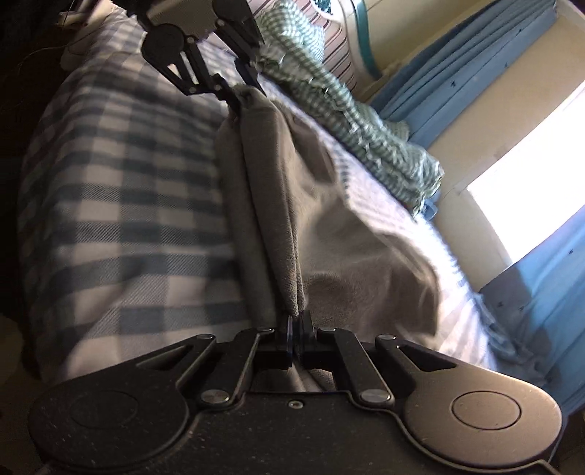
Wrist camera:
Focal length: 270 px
**Question:** Where along the depth axis is the pants seen at (277,190), counting from the camera, in mm? Answer in a sentence.
**Answer:** By my estimate, the pants seen at (277,190) are 190 mm from the camera.

**Question:** Where along the depth axis is the striped headboard seen at (339,48), counting from the camera, in mm? Answer in a sentence.
**Answer:** By my estimate, the striped headboard seen at (339,48) is 1092 mm from the camera.

**Question:** Where along the depth axis is pixel (466,161), counting from the camera, in mm? Answer in a sentence.
**Answer:** By my estimate, pixel (466,161) is 1211 mm from the camera.

**Question:** Where along the depth axis is pixel (229,135), counting from the camera, in mm? Answer in a sentence.
**Answer:** By my estimate, pixel (229,135) is 240 mm from the camera.

**Question:** Where along the depth axis is pixel (90,100), counting from the camera, in mm? Answer in a sentence.
**Answer:** By my estimate, pixel (90,100) is 160 mm from the camera.

